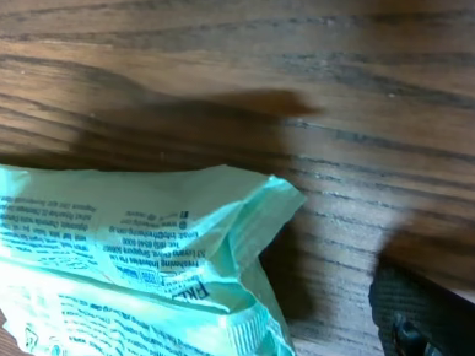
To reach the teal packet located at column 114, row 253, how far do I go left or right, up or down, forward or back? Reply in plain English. The move is 16 mm to the left, 8 mm up and 0 mm back.
